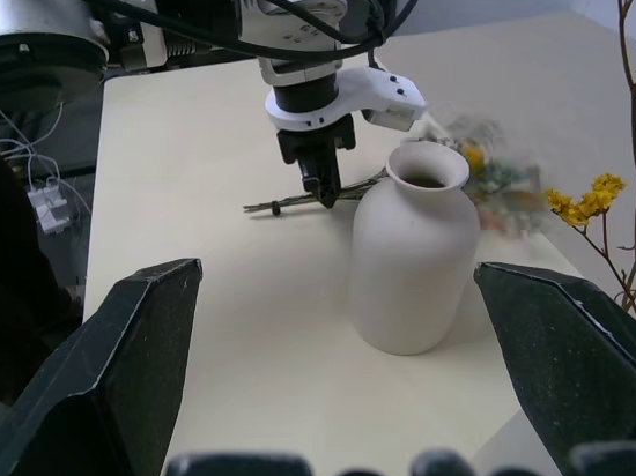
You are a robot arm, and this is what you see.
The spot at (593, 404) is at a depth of 6.9 centimetres.
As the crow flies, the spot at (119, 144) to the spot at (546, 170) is 46.7 centimetres.
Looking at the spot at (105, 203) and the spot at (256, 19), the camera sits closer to the spot at (256, 19).
